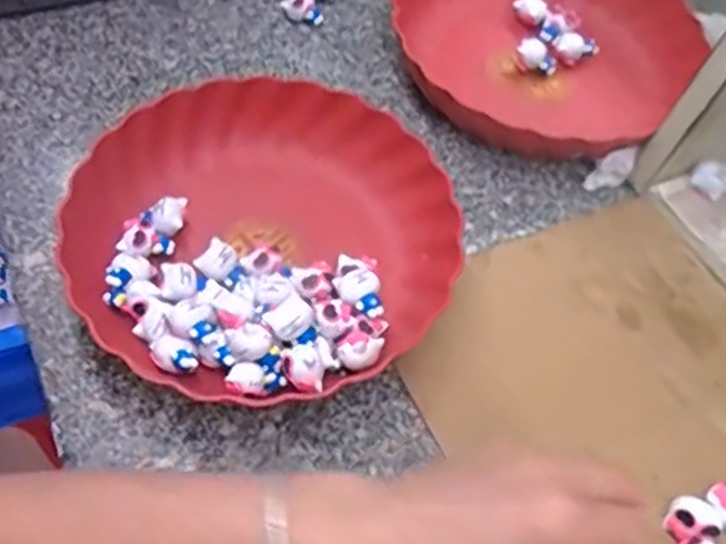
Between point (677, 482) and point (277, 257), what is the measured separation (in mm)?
273

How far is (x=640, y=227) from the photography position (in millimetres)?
555

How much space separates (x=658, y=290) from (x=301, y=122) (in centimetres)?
27.1

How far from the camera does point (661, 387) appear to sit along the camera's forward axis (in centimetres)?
48.5

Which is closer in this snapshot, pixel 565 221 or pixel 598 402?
pixel 598 402

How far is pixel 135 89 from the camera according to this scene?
57.7 cm

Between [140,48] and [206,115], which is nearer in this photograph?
[206,115]

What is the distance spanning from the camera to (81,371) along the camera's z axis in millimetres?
438

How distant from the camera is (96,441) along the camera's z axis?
16.31 inches

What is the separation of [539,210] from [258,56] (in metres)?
0.257

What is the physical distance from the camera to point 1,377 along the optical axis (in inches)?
23.20

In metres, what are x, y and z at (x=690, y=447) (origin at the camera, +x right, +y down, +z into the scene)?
(0.194, 0.105, 0.464)

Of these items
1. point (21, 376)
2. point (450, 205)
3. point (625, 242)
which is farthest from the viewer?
point (21, 376)

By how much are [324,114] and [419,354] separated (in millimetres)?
186

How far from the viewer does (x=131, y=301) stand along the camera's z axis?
17.46 inches

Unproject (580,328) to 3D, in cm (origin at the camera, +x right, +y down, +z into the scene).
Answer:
(14.0, 3.7, 50.1)

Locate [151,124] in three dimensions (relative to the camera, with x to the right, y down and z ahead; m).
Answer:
(-0.146, -0.101, 0.501)

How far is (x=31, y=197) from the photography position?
50.6 centimetres

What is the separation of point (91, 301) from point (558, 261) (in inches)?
12.24

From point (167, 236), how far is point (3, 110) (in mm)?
188

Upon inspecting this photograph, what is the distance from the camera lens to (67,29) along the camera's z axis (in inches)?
23.68

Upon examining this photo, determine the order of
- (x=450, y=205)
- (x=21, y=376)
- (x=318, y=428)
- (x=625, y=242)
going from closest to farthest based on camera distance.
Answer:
1. (x=318, y=428)
2. (x=450, y=205)
3. (x=625, y=242)
4. (x=21, y=376)
